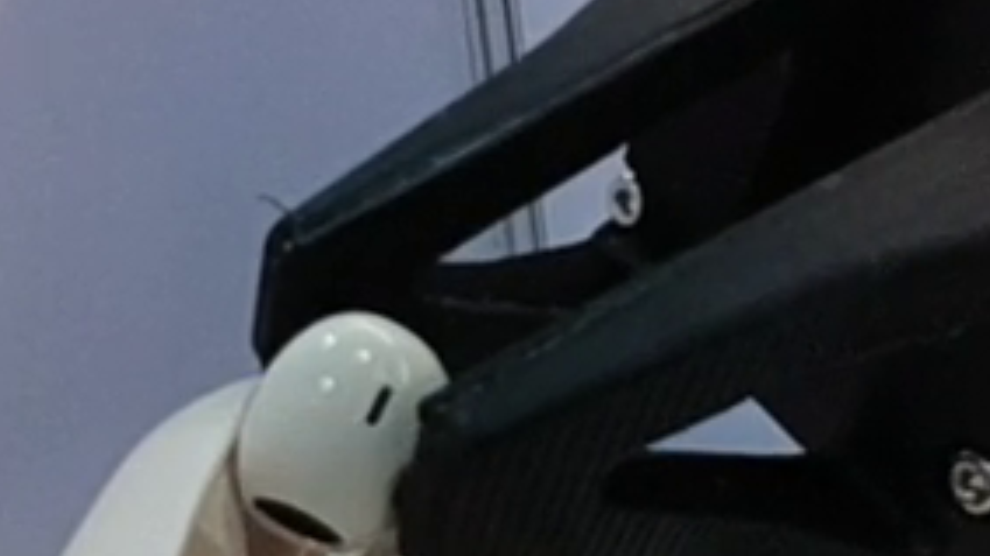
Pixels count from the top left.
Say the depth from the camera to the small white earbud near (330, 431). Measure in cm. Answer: I'd estimate 8.6 centimeters.
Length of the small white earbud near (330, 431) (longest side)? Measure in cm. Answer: Roughly 1.8 centimeters at its longest.
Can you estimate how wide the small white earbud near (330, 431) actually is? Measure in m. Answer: Just about 0.013 meters.
